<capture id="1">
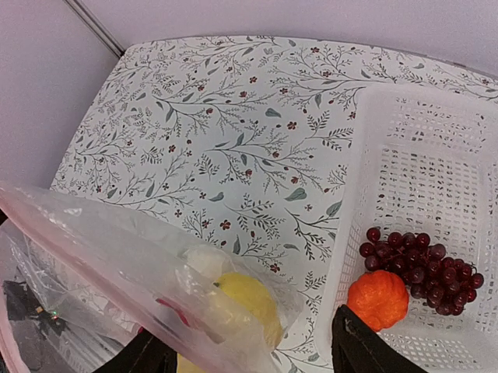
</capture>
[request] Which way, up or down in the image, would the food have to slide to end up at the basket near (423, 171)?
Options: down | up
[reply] up
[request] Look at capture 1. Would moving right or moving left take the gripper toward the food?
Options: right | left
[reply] right
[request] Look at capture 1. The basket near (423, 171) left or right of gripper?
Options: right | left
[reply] right
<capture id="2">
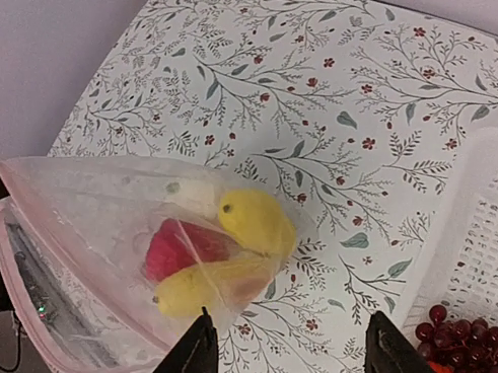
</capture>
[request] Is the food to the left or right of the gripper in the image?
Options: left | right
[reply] left
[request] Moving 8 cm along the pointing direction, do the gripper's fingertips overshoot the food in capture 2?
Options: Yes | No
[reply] No
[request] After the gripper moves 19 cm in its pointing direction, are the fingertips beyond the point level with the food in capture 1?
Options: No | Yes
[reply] Yes
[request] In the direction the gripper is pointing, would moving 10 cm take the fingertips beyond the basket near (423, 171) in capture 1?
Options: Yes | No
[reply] No
